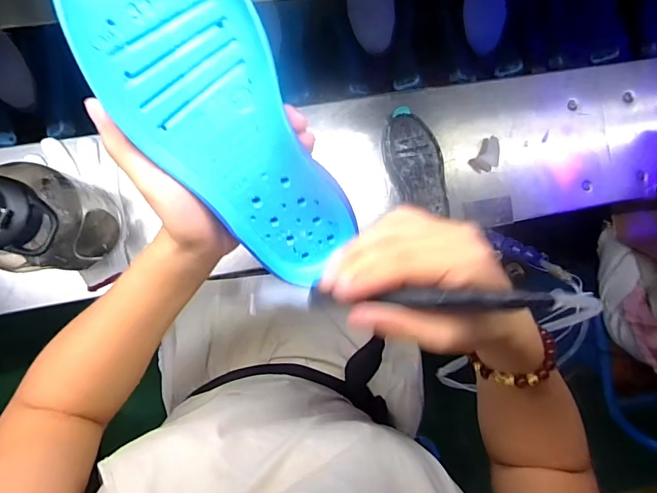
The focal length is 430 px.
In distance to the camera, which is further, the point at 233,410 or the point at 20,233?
the point at 20,233

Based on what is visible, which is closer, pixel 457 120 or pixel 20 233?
pixel 20 233

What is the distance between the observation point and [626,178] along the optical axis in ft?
2.57

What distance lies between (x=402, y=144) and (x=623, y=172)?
437mm

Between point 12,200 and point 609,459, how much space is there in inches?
71.96

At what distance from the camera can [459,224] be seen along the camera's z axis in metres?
0.23

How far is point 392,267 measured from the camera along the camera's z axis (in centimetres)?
22.5

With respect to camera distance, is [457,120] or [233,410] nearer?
[233,410]

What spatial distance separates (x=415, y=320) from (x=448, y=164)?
533 mm

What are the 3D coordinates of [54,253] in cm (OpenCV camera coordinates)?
(-31.5, 0.8, 49.6)

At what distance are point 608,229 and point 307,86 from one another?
27.61 inches

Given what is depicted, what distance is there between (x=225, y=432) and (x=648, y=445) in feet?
3.72

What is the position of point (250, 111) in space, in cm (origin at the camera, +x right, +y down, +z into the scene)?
(-4.6, -7.9, 25.5)

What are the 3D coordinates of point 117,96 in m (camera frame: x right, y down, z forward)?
(-0.109, -0.078, 0.223)

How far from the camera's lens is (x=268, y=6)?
2.082 ft

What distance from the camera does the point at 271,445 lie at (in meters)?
0.27

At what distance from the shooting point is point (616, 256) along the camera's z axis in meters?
0.95

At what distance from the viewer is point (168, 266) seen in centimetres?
28.0

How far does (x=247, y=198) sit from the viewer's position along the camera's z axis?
0.28m

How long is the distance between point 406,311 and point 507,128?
1.955ft

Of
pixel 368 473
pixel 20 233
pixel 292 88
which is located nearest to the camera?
pixel 368 473

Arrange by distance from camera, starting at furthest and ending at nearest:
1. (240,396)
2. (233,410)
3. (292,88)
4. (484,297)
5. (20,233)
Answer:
(292,88), (20,233), (240,396), (233,410), (484,297)

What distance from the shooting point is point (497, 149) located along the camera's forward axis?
689 mm
